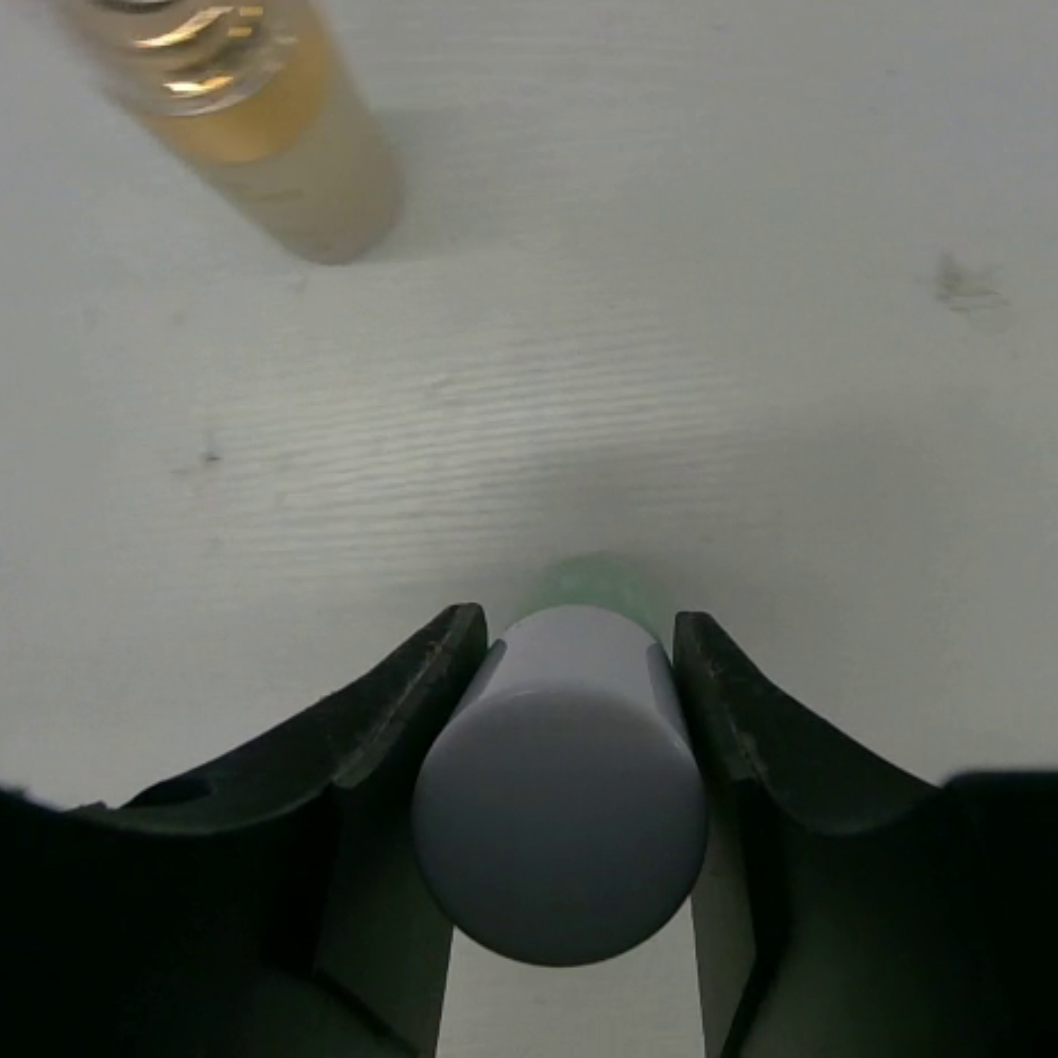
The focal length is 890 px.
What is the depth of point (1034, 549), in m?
0.225
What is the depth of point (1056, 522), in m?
0.225
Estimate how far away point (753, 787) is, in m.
0.076
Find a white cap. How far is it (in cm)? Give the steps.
Pixel: (560, 814)
Edge pixels: (415, 829), (690, 752)
Span in the image = sqrt((690 - 415)**2 + (829 - 752)**2) = 286 px
Actual span ~ 2.9 cm
Depth = focal length * actual span / span in the image = 890 * 2.9 / 286 = 9.0 cm
